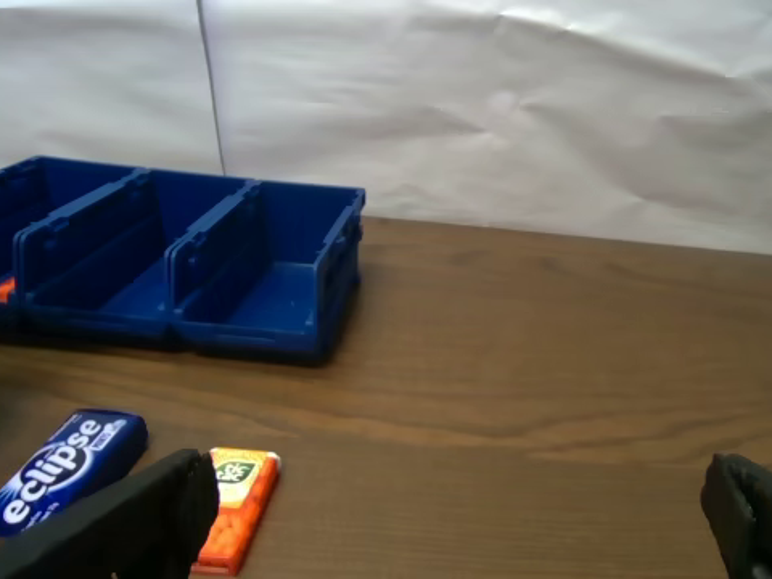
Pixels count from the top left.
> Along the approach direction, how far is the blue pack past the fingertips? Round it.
12 cm
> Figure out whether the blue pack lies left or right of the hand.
left
